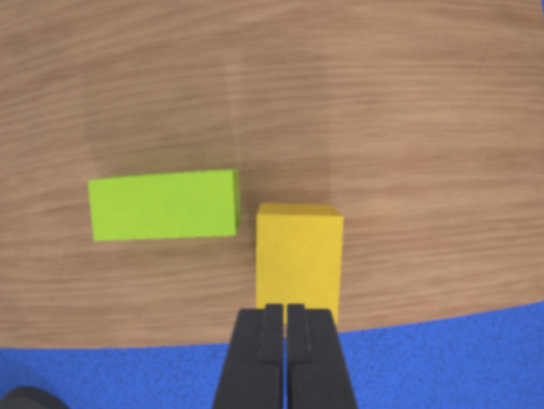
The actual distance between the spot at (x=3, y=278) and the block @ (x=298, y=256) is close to 0.231 m.
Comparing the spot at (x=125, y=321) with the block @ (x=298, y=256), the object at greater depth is the spot at (x=125, y=321).
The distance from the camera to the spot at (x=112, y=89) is 0.253 m.
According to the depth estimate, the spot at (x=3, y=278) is 0.270 m from the camera.
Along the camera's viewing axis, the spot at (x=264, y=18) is 0.247 m out.
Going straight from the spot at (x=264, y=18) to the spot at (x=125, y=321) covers 0.225 m.
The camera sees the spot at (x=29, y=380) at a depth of 0.282 m.
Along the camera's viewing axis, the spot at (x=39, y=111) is 0.255 m out.
